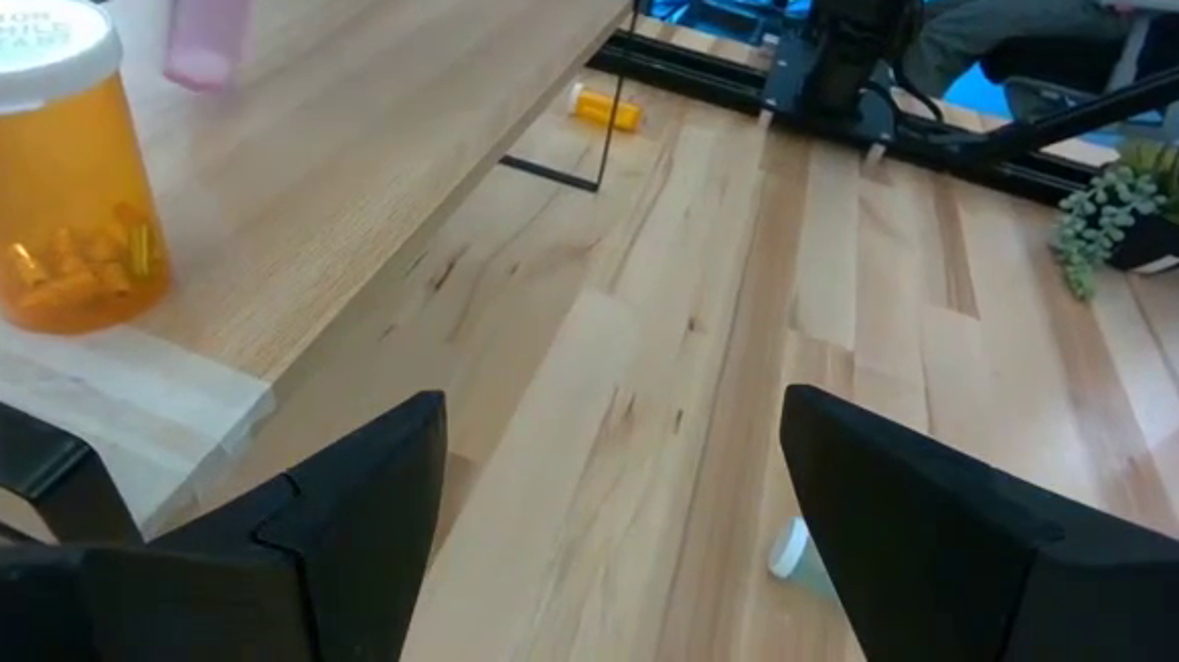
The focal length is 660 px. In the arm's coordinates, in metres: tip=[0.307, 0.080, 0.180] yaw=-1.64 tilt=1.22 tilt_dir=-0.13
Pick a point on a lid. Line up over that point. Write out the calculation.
Lid: at (9, 47)
Going straight down, the gripper lands: below the image
Error right in the image: about -0.120 m
Error up in the image: about 0.054 m
Image right, in the arm's axes = (cos(yaw), sin(yaw)) = (cos(-1.64), sin(-1.64)) = (-0.069, -0.998)
Image up, in the arm's axes = (-sin(yaw), cos(yaw)) = (0.998, -0.069)
Move = error right * image right + error up * image up = -0.120 * (-0.069, -0.998) + 0.054 * (0.998, -0.069) = (0.062, 0.116) m
Target = tip + move = (0.307, 0.080) + (0.062, 0.116) = (0.369, 0.196) m
Distance to move = sqrt(0.062^2 + 0.116^2) = 0.132 m
Already lined up (within 0.02 m)? 0.132 >= 0.02, so no
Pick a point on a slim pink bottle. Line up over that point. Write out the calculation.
Slim pink bottle: at (219, 13)
Going straight down, the gripper lands: below the image
Error right in the image: about -0.131 m
Error up in the image: about 0.171 m
Image right, in the arm's axes = (cos(yaw), sin(yaw)) = (cos(-1.64), sin(-1.64)) = (-0.069, -0.998)
Image up, in the arm's axes = (-sin(yaw), cos(yaw)) = (0.998, -0.069)
Move = error right * image right + error up * image up = -0.131 * (-0.069, -0.998) + 0.171 * (0.998, -0.069) = (0.180, 0.119) m
Target = tip + move = (0.307, 0.080) + (0.180, 0.119) = (0.487, 0.199) m
Distance to move = sqrt(0.180^2 + 0.119^2) = 0.216 m
Already lined up (within 0.02 m)? 0.216 >= 0.02, so no
